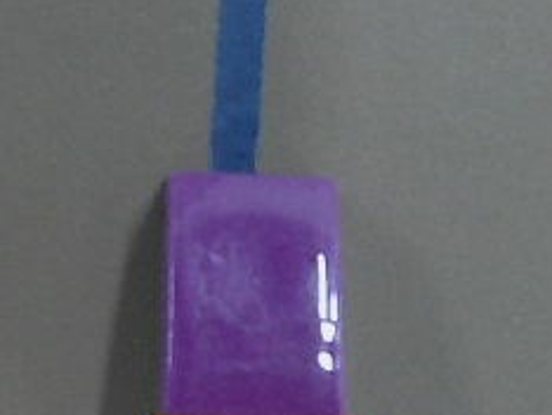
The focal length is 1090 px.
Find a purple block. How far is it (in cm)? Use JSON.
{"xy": [251, 241], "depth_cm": 19.4}
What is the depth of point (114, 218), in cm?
22.0
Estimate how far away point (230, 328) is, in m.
0.189
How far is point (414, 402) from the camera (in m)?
0.220
